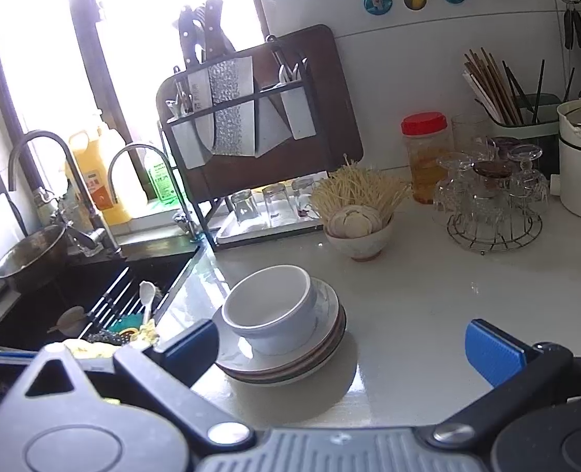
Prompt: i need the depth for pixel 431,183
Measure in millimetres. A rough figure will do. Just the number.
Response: 717

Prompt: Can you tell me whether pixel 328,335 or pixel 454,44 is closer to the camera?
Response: pixel 328,335

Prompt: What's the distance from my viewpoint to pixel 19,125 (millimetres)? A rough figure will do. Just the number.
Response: 1114

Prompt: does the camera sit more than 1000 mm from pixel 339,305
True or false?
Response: false

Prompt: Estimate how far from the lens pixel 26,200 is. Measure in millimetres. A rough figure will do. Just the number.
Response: 1207

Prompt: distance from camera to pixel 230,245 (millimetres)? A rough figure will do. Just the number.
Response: 813

